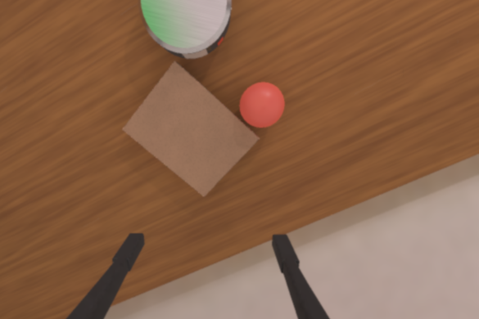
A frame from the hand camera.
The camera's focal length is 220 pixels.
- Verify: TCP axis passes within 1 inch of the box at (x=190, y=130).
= nope
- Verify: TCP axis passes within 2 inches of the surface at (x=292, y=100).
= nope
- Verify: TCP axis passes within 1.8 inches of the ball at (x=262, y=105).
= nope
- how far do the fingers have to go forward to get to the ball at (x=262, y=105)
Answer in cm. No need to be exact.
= 9
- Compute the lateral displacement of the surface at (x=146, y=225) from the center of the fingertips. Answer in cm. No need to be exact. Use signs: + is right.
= -9
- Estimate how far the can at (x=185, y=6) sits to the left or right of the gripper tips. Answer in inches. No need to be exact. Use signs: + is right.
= -1
